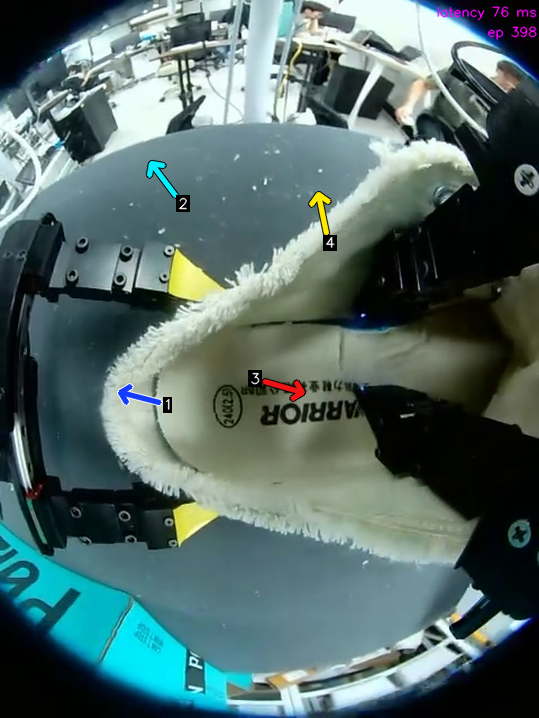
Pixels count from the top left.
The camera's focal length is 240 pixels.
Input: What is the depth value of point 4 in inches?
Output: 5.3 in.
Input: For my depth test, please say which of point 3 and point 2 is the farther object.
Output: Point 2.
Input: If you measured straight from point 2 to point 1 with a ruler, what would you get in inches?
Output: 7.3 in.
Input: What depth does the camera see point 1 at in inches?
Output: 2.6 in.
